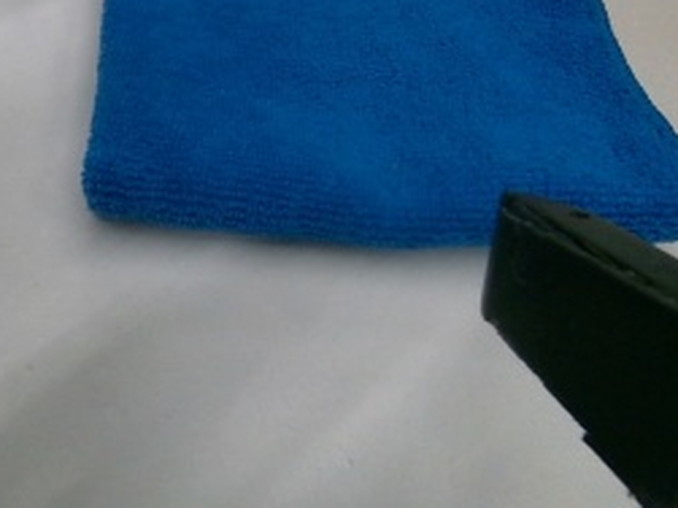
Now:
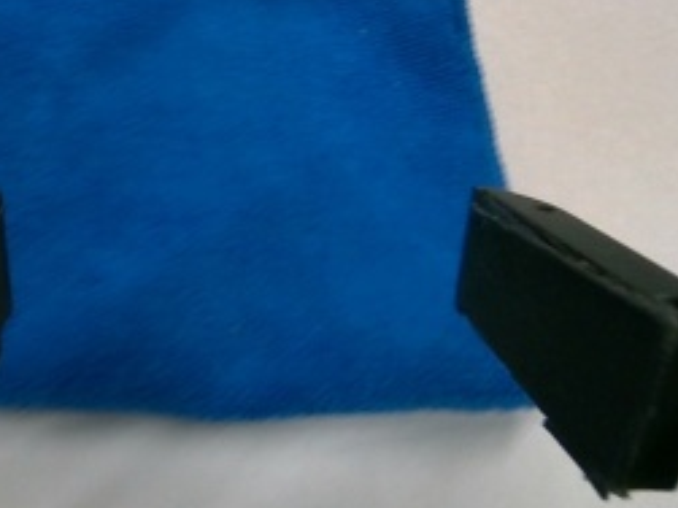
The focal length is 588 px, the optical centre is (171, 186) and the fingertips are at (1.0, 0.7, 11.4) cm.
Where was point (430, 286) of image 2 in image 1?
[569, 137]
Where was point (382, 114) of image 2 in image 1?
[499, 9]
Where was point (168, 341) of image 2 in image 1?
[337, 170]
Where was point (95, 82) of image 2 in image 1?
out of view
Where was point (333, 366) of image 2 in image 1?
[496, 190]
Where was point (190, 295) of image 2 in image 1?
[349, 137]
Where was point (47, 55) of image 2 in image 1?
out of view
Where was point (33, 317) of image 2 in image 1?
[210, 142]
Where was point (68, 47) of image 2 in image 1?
out of view
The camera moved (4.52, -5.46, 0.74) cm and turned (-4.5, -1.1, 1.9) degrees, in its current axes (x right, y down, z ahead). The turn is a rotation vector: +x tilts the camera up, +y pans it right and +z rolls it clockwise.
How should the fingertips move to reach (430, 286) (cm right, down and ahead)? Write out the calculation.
Same point in image 1: (569, 137)
Lens distortion: small
Corrected for the turn = (569, 137) rotated by (4.5, 1.1, -1.9) degrees = (587, 75)
Parallax in y = 75 - 286 = -211 px
Pixels from centre = 75 - 186 = -111 px
Depth = (focal length × move down - pixels from centre × move ahead) / parallax = (588 × (-5.46) - (-111) × 0.74) / (-211) = (-3210.48 - (-82.14)) / (-211) = -3128.34 / (-211) = 14.8 cm
Right of the camera = (x - centre x) × depth / focal length = (430 - 171) × 14.8 / 588 = 6.5 cm
Down from the camera = (y - centre y) × depth / focal length = (286 - 186) × 14.8 / 588 = 2.5 cm
Offset = (right, down, depth) - fingertips = (6.5, 2.5, 14.8) - (1.0, 0.7, 11.4) = (5.5, 1.8, 3.4) cm
Between the fingers? no
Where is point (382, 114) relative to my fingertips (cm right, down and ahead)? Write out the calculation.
Same point in image 1: (499, 9)
Lens distortion: small
Corrected for the turn = (499, 9) rotated by (4.5, 1.1, -1.9) degrees = (516, -57)
Parallax in y = -57 - 114 = -171 px
Pixels from centre = -57 - 186 = -243 px
Depth = (focal length × move down - pixels from centre × move ahead) / parallax = (588 × (-5.46) - (-243) × 0.74) / (-171) = (-3210.48 - (-179.82)) / (-171) = -3030.66 / (-171) = 17.7 cm
Right of the camera = (x - centre x) × depth / focal length = (382 - 171) × 17.7 / 588 = 6.4 cm
Down from the camera = (y - centre y) × depth / focal length = (114 - 186) × 17.7 / 588 = -2.2 cm
Offset = (right, down, depth) - fingertips = (6.4, -2.2, 17.7) - (1.0, 0.7, 11.4) = (5.4, -2.9, 6.3) cm
Between the fingers? no
